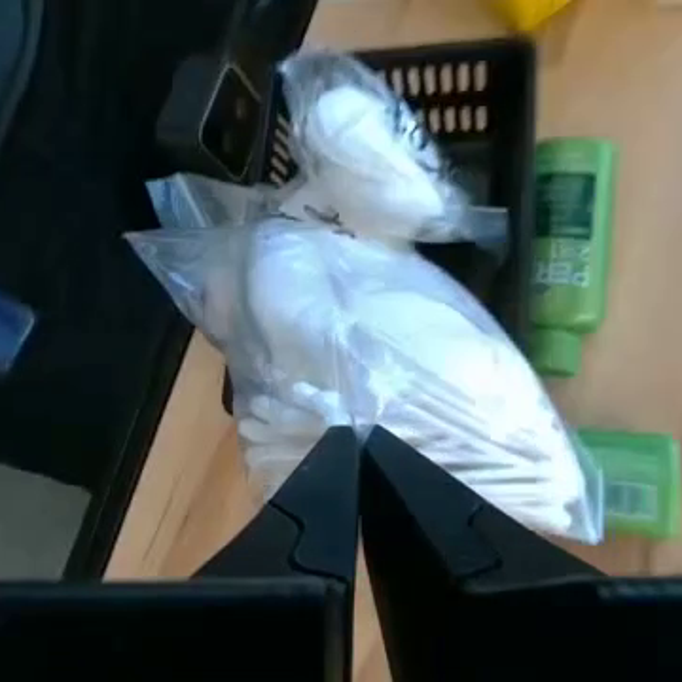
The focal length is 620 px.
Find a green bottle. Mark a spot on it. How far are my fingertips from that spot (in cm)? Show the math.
Where the fingertips would meet: pixel (364, 445), depth: about 10.9 cm
Green bottle: pixel (578, 160), depth: about 24.8 cm
Ahead = object depth - fingertip depth = 24.8 - 10.9 = 13.9 cm
Right of the fingertips: about 10.0 cm
Down from the fingertips: about -9.2 cm
Total distance = sqrt(ahead^2 + right^2 + down^2) = sqrt(13.9^2 + 10.0^2 + (-9.2)^2) = 19.4 cm
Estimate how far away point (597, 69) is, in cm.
27.5
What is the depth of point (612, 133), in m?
0.27
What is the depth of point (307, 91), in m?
0.20
